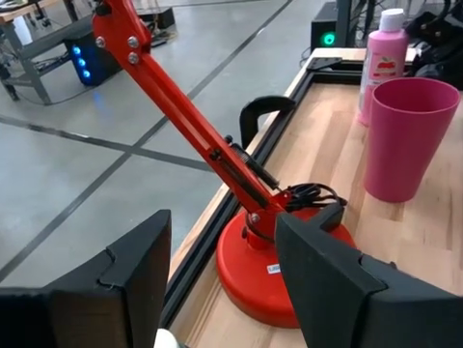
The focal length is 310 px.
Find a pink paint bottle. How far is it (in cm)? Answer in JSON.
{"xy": [389, 40], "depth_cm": 40.0}
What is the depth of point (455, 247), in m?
0.319
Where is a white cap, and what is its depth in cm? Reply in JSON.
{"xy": [393, 15], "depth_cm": 39.7}
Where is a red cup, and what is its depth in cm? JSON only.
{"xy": [417, 101], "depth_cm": 34.6}
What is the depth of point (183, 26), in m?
4.106
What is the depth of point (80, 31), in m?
2.919
